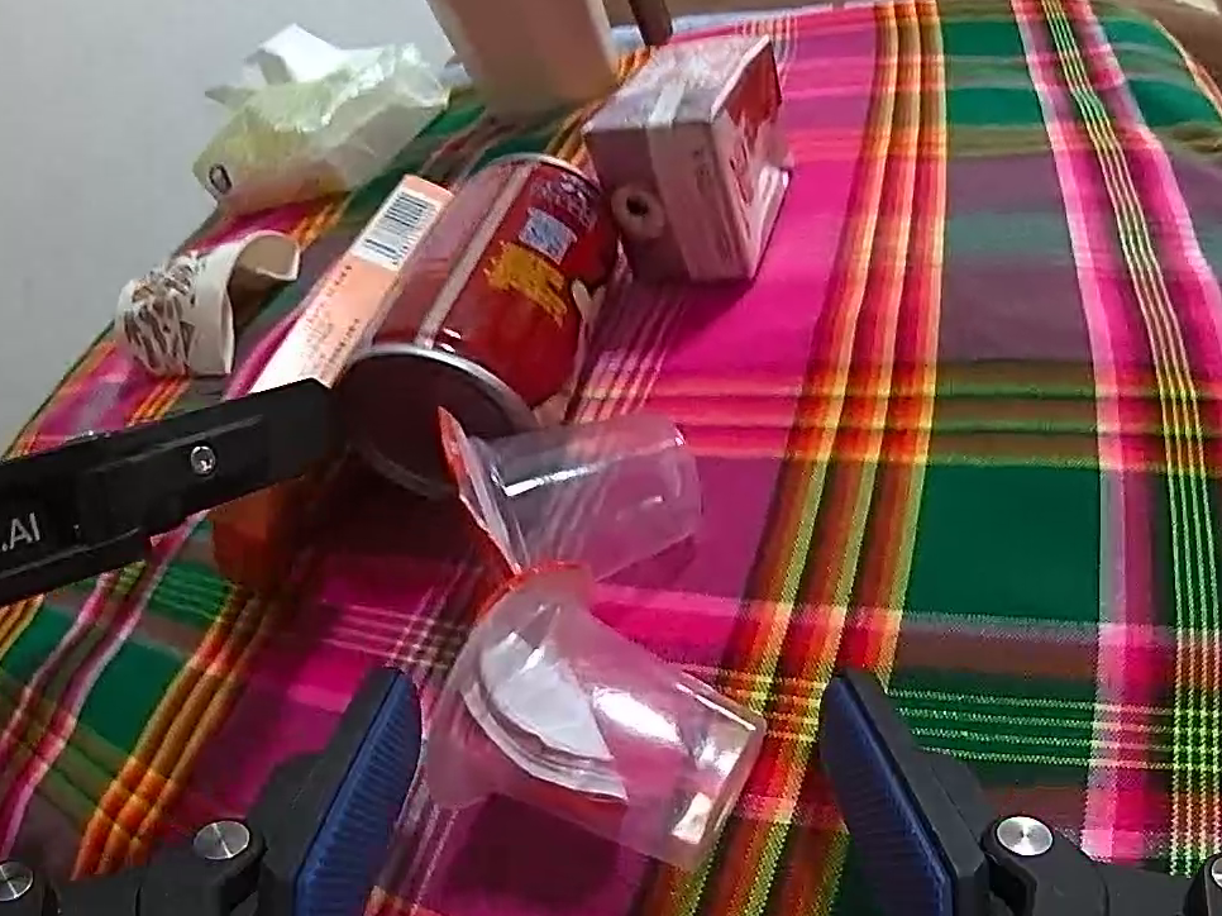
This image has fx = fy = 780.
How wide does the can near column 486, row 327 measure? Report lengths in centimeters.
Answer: 4.6 centimeters.
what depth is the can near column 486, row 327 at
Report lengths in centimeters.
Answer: 16.1 centimeters.
